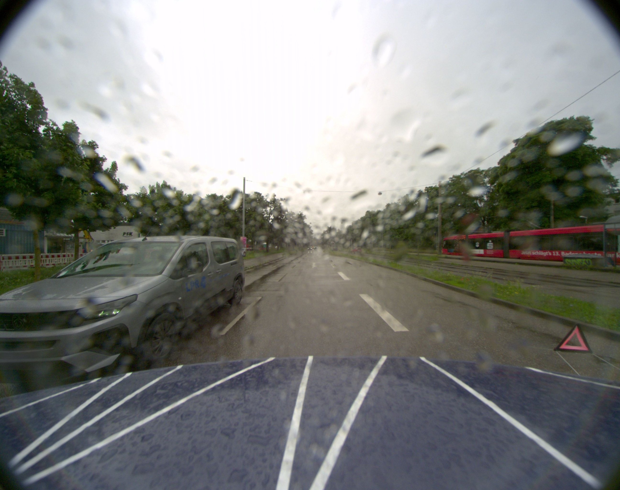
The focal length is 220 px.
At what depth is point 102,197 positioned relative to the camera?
15.3m

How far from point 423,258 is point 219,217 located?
96.8ft

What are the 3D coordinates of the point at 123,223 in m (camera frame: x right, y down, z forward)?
(-14.89, -1.93, 17.28)

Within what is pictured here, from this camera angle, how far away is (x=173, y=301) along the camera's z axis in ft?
10.6

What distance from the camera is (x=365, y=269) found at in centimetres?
1486

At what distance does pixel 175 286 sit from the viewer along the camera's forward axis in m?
3.38

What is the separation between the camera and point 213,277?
4.51 meters

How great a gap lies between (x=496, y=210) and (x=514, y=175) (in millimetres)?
12151

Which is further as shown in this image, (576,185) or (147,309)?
(576,185)

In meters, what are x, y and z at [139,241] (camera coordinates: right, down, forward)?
(-33.62, -1.11, 42.63)

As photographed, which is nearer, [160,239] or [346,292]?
[346,292]

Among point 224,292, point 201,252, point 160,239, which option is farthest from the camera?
point 160,239

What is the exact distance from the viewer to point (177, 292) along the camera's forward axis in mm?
3424

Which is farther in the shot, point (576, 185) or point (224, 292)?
point (576, 185)

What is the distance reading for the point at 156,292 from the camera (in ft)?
9.70

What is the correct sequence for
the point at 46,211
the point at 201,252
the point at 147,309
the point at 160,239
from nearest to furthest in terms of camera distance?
the point at 147,309
the point at 201,252
the point at 46,211
the point at 160,239

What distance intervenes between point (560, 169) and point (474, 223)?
14.9 meters

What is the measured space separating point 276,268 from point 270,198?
31.5 meters

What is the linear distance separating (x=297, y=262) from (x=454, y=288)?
16931 mm

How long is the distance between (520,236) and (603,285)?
16.7 metres

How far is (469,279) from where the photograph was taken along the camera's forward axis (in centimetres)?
807

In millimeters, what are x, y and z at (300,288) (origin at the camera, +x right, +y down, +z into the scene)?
(-412, 1640, 8687)

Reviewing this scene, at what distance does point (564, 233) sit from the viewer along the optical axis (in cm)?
1947
